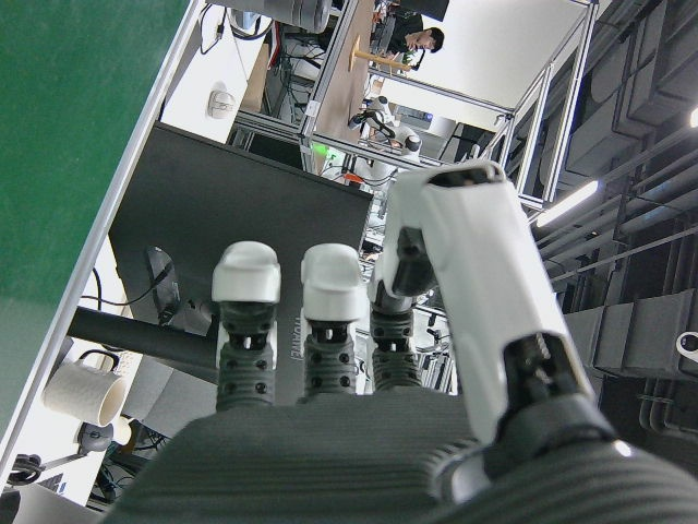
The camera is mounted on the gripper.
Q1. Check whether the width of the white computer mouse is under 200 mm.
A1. yes

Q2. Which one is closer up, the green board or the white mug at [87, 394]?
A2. green board

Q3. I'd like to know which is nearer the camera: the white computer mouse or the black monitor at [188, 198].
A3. black monitor

